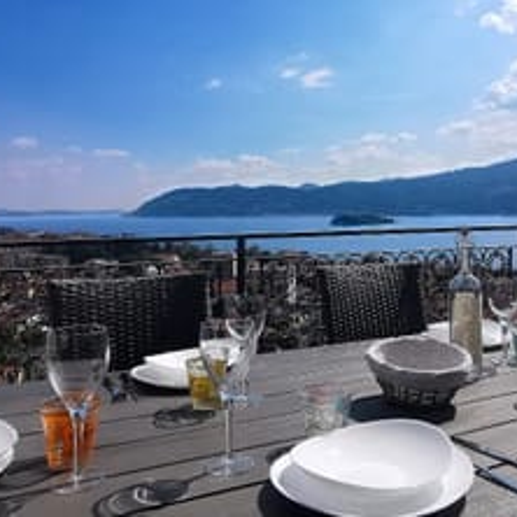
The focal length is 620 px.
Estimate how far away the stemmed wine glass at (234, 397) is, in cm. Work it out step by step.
Opposite edges: (238, 295), (224, 478)
Real size ~ 31.0 cm
Size in the image = sqrt((238 - 224)**2 + (478 - 295)**2) = 184 px
Depth = focal length * real size / size in the image = 620 * 31.0 / 184 = 104.5 cm
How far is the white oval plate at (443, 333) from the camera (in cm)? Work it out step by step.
Opposite edges: (425, 333), (501, 333)
Real size ~ 22.6 cm
Size in the image = 501 - 425 = 76 px
Depth = focal length * real size / size in the image = 620 * 22.6 / 76 = 184.4 cm
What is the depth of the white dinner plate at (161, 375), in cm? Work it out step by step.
Opposite edges: (128, 373), (187, 380)
Real size ~ 13.4 cm
Size in the image = sqrt((187 - 128)**2 + (380 - 373)**2) = 59 px
Depth = focal length * real size / size in the image = 620 * 13.4 / 59 = 140.8 cm
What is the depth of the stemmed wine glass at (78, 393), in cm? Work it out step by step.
Opposite edges: (77, 324), (77, 491)
Real size ~ 25.9 cm
Size in the image = 491 - 324 = 167 px
Depth = focal length * real size / size in the image = 620 * 25.9 / 167 = 96.2 cm
